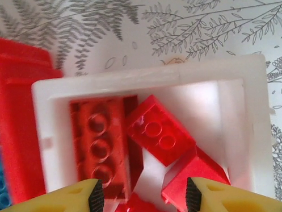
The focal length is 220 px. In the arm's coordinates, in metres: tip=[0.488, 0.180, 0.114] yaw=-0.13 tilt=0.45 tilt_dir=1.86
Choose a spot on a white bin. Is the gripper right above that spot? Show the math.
White bin: at (157, 72)
Where the gripper would land: (162, 149)
Error right in the image ≈ 0.003 m
Error up in the image ≈ 0.051 m
Image right, in the arm's axes = (cos(yaw), sin(yaw)) = (cos(-0.13), sin(-0.13)) = (0.992, -0.130)
Image up, in the arm's axes = (-sin(yaw), cos(yaw)) = (0.130, 0.992)
Move = error right * image right + error up * image up = 0.003 * (0.992, -0.130) + 0.051 * (0.130, 0.992) = (0.010, 0.050) m
Goal = tip + move = (0.488, 0.180) + (0.010, 0.050) = (0.498, 0.230) m
Distance to move = sqrt(0.010^2 + 0.050^2) = 0.051 m
Lined up (within 0.02 m)? 0.051 >= 0.02, so no
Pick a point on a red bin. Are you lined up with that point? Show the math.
Red bin: at (16, 81)
Where the gripper would land: (162, 149)
Error right in the image ≈ -0.088 m
Error up in the image ≈ 0.050 m
Image right, in the arm's axes = (cos(yaw), sin(yaw)) = (cos(-0.13), sin(-0.13)) = (0.992, -0.130)
Image up, in the arm's axes = (-sin(yaw), cos(yaw)) = (0.130, 0.992)
Move = error right * image right + error up * image up = -0.088 * (0.992, -0.130) + 0.050 * (0.130, 0.992) = (-0.081, 0.061) m
Goal = tip + move = (0.488, 0.180) + (-0.081, 0.061) = (0.407, 0.241) m
Distance to move = sqrt((-0.081)^2 + 0.061^2) = 0.101 m
Lined up (within 0.02 m)? 0.101 >= 0.02, so no
